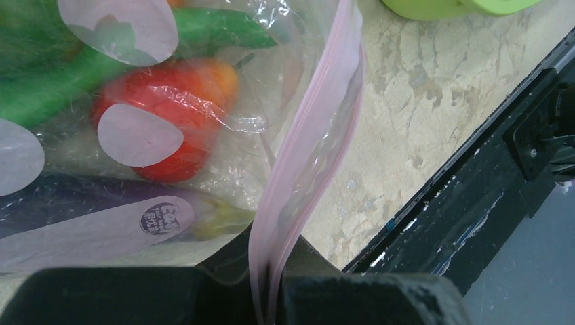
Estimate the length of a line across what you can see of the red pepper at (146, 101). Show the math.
Physical span ≈ 4.6 cm
Edge pixels: (108, 83), (216, 135)
Span in pixels = sqrt((216 - 108)^2 + (135 - 83)^2) = 120 px
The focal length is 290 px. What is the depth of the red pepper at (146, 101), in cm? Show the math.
Distance = focal length * physical span / span in pixels = 290 * 4.6 / 120 = 11.1 cm
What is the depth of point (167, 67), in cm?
11.5
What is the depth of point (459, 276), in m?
0.294
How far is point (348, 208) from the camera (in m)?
0.241
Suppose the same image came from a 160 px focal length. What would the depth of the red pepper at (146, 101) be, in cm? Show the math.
Distance = focal length * physical span / span in pixels = 160 * 4.6 / 120 = 6.1 cm
